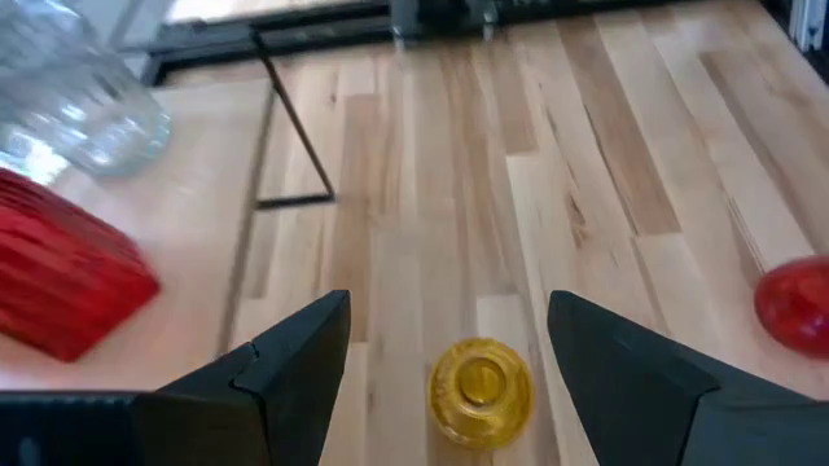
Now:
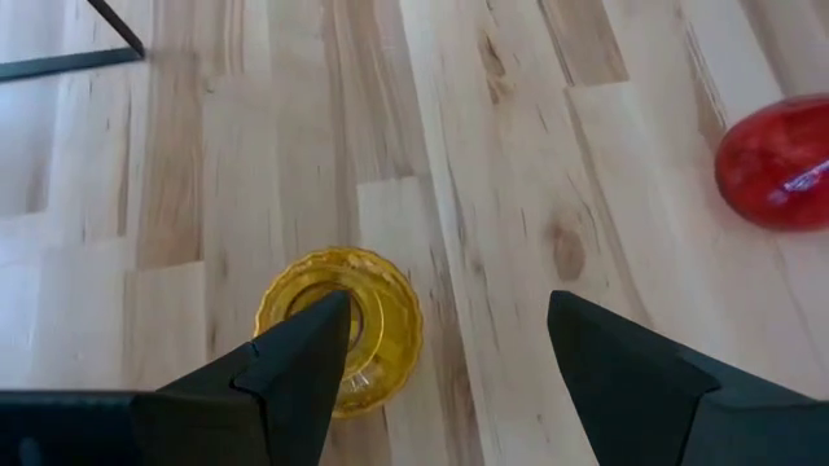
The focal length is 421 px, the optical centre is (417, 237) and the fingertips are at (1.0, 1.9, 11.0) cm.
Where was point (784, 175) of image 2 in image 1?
[811, 314]
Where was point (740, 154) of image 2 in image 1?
[774, 294]
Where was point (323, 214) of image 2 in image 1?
[451, 316]
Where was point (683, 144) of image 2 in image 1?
[728, 283]
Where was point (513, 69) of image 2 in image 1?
[591, 221]
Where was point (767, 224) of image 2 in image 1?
[805, 351]
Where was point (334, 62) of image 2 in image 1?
[461, 210]
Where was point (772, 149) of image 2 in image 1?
[798, 293]
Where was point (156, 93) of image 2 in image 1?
[340, 224]
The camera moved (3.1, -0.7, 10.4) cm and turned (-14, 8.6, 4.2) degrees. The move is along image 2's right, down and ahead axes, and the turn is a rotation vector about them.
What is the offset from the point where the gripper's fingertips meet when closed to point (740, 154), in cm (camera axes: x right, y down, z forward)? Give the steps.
In image 1: (774, 294)
Lens distortion: small
Corrected for the turn = (774, 294) rotated by (14, -8.6, -4.2) degrees = (677, 168)
Parallax in x = 677 − 740 = -63 px
Pixels from centre = 677 − 417 = 260 px
Depth = (focal length × move right − pixels from centre × move ahead) / parallax = (421 × 3.1 − 260 × 10.4) / (-63) = (1305.1 − 2704) / (-63) = -1398.9 / (-63) = 22.2 cm
Right of the camera ≈ 17.3 cm
Down from the camera ≈ -4.4 cm
Offset = (right, down, depth) − fingertips = (17.3, -4.4, 22.2) − (1.0, 1.9, 11.0) = (16.3, -6.3, 11.2) cm
Would closing now pinch that exact spot? no
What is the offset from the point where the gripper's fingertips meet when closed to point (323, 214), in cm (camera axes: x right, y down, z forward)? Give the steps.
In image 1: (451, 316)
Lens distortion: small
Corrected for the turn = (451, 316) rotated by (14, -8.6, -4.2) degrees = (389, 212)
Parallax in x = 389 − 323 = 66 px
Pixels from centre = 389 − 417 = -28 px
Depth = (focal length × move right − pixels from centre × move ahead) / parallax = (421 × 3.1 − (-28) × 10.4) / 66 = (1305.1 − (-291.2)) / 66 = 1596.3 / 66 = 24.2 cm
Right of the camera = (x − centre x) × depth / focal length = (323 − 417) × 24.2 / 421 = -5.4 cm
Down from the camera = (y − centre y) × depth / focal length = (214 − 237) × 24.2 / 421 = -1.3 cm
Offset = (right, down, depth) − fingertips = (-5.4, -1.3, 24.2) − (1.0, 1.9, 11.0) = (-6.4, -3.2, 13.2) cm
Would closing now pinch that exact spot? no
